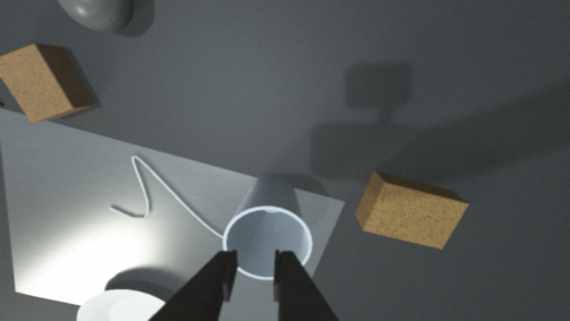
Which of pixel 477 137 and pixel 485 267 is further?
pixel 485 267

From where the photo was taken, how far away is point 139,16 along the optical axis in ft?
0.796

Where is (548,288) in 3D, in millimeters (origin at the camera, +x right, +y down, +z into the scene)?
(398, 193, 367)

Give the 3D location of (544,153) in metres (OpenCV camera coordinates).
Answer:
(0.314, -0.008, 0.293)

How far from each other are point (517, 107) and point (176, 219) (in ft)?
1.418

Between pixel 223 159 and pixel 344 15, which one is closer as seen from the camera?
pixel 344 15

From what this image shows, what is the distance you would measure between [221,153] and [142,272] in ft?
0.737

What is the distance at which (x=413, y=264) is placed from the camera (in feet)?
1.150

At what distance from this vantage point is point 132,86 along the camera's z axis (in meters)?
0.265

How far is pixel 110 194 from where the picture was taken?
310mm

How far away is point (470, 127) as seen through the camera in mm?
282

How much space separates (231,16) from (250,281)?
1.127 ft

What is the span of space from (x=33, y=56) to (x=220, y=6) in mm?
179

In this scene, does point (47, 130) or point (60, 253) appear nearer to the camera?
point (47, 130)

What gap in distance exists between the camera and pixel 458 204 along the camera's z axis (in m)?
0.275

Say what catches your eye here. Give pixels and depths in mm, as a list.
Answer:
- box [409,209]: 277 mm
- cup [267,227]: 290 mm

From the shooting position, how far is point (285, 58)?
256mm

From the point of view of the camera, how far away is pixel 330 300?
1.227 feet
